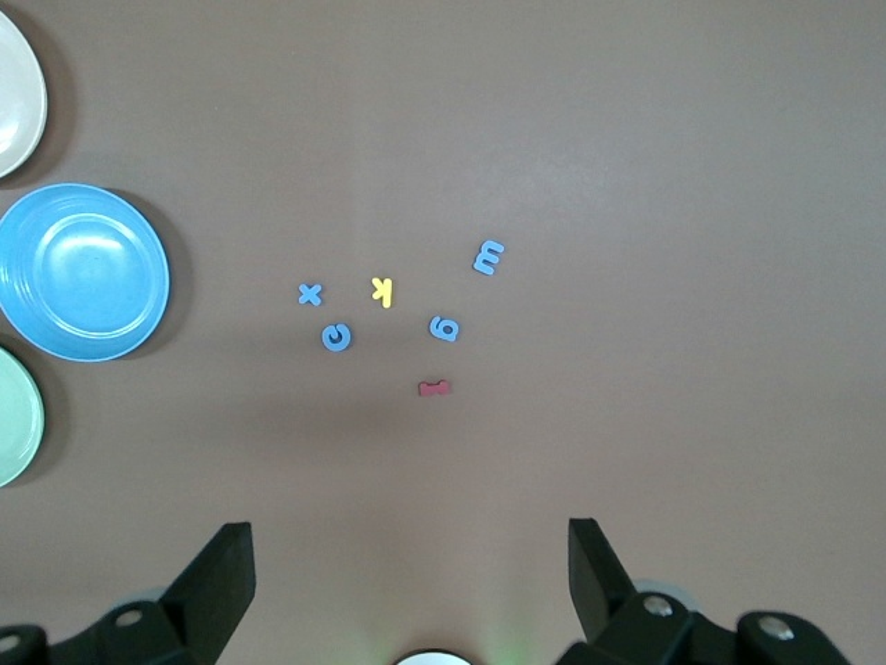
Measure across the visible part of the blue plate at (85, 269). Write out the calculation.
Physical span ≈ 19.7 cm
Edge pixels: (84, 184), (84, 360)
Span in pixels = 360 - 184 = 176 px
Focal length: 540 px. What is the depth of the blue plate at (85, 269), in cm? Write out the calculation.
Depth = focal length · physical span / span in pixels = 540 · 19.7 / 176 = 60.4 cm
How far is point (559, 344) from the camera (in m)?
0.63
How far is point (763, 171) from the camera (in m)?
0.60
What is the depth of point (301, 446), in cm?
65.2
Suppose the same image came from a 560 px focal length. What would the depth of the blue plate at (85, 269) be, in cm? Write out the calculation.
Depth = focal length · physical span / span in pixels = 560 · 19.7 / 176 = 62.7 cm
